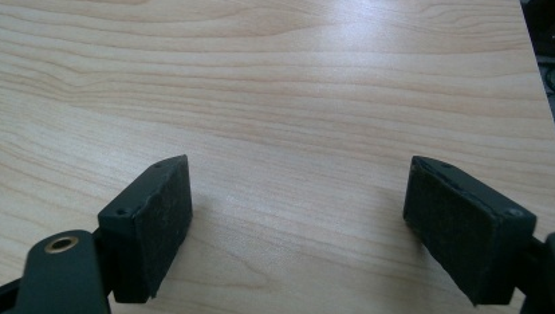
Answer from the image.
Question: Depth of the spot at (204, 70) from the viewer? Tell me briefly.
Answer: 13.7 cm, roughly.

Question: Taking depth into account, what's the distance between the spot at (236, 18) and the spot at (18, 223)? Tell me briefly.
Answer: About 13.2 cm.

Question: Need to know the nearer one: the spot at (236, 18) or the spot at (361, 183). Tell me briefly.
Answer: That would be the spot at (361, 183).

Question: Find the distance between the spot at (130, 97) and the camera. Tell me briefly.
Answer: About 12.9 cm from the camera.

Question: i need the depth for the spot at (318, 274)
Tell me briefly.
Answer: That's 9.4 cm.

